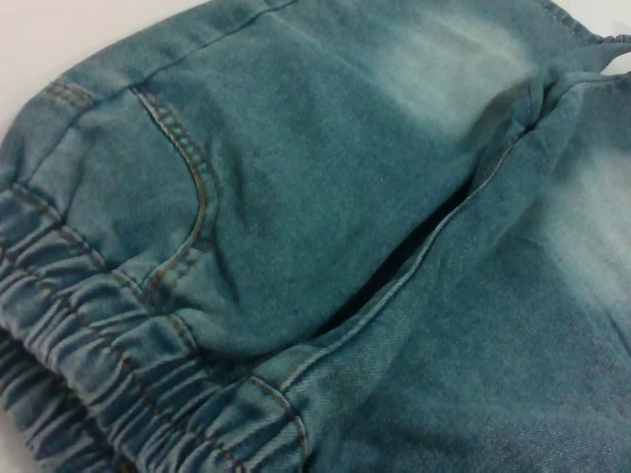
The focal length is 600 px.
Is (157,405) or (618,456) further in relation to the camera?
(618,456)

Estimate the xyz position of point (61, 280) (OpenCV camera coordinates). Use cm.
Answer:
(-8.6, 1.4, 21.0)

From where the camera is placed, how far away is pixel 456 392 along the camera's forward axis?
10.01 inches

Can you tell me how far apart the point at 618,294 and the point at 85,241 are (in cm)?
26.9

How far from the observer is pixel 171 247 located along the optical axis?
0.786 ft

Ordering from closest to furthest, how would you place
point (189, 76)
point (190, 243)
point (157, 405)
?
point (157, 405)
point (190, 243)
point (189, 76)

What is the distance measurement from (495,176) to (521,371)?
92 millimetres

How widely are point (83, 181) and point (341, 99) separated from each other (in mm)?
147

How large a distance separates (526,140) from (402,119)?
67 millimetres

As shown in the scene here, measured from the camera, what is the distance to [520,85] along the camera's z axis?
40.2 centimetres

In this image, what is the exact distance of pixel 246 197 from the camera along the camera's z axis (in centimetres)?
26.7

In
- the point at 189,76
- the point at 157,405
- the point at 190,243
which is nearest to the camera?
the point at 157,405

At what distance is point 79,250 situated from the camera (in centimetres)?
22.0

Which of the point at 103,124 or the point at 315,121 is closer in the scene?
the point at 103,124

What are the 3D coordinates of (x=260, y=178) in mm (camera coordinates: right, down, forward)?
(-22, -28, 275)

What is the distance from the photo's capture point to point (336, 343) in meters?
0.22

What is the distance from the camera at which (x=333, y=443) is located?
0.725ft

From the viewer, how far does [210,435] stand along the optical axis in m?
0.19

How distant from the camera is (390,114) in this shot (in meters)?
0.33

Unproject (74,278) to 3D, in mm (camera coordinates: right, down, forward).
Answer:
(-82, 14, 213)

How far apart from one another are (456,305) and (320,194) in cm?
8.3

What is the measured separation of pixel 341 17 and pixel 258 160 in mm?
136

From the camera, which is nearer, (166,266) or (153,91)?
(166,266)
